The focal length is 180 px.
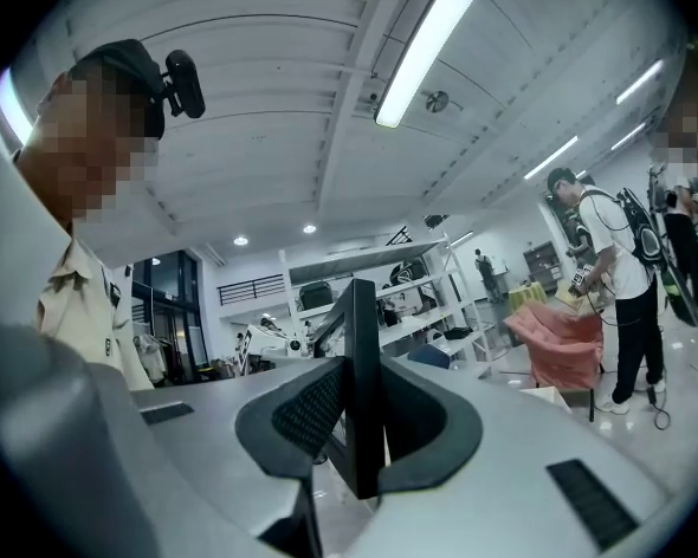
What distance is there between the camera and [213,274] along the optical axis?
7049 mm

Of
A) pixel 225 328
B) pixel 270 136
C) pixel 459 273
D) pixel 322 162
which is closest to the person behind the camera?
pixel 270 136

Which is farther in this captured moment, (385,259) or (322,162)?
(385,259)

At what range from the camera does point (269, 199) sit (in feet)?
6.98

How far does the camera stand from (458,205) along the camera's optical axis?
133.61 inches

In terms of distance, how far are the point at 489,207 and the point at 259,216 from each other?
16.759 ft

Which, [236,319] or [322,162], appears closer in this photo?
[322,162]

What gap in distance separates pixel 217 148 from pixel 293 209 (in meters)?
1.30

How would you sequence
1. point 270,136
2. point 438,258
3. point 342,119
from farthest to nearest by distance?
point 438,258
point 270,136
point 342,119

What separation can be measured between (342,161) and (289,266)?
1.38 m

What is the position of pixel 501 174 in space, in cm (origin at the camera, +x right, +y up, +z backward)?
(311.5, 215.6, -260.9)

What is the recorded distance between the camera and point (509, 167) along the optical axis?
2394 mm

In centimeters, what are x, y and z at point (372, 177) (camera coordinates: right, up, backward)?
(30.9, 141.5, -226.9)

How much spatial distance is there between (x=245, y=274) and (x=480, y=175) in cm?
894.3

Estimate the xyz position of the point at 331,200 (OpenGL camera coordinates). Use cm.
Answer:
(-27.1, 119.5, -257.6)

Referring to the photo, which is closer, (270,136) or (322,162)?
(270,136)

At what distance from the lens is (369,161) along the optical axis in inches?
76.74

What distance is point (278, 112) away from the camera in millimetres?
1113

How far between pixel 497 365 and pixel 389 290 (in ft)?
6.68

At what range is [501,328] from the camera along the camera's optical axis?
3.01 meters

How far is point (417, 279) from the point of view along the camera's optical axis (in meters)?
1.85

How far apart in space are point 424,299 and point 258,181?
458.2 centimetres

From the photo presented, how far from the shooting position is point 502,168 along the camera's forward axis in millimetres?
2430
